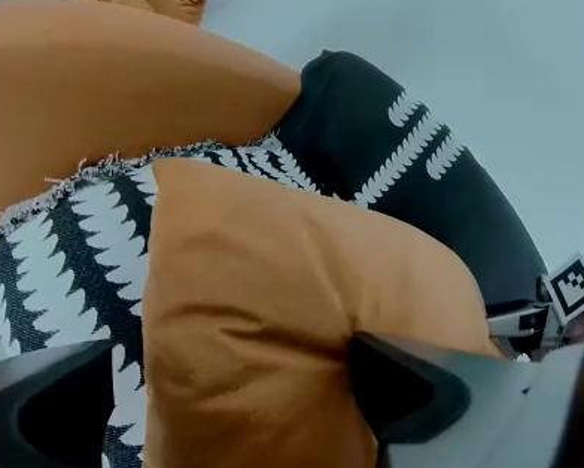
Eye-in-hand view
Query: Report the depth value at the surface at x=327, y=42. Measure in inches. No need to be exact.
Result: 19 in
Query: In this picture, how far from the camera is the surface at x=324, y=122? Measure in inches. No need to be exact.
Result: 19 in
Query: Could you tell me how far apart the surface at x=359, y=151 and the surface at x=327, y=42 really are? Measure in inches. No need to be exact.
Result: 12 in
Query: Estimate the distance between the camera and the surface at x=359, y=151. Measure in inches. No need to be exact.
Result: 19 in
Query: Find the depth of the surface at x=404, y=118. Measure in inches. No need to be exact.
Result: 18 in
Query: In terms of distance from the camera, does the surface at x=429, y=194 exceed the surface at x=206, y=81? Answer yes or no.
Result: yes
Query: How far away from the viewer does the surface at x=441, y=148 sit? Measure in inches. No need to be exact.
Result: 17 in
